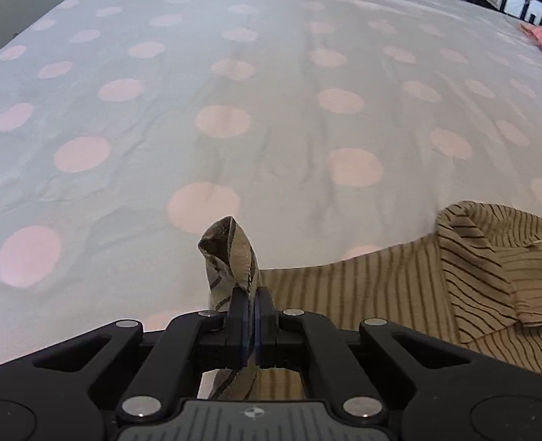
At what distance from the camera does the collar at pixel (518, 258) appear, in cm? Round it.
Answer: About 35 centimeters from the camera.
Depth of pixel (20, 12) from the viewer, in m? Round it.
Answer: Somewhere near 1.39 meters.
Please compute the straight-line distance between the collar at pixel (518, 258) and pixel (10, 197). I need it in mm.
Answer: Straight line: 569 millimeters.
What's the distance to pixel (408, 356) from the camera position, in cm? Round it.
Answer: Somewhere near 7 centimeters.
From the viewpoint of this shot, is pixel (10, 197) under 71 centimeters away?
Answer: Yes.
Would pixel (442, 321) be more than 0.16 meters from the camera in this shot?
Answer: Yes.
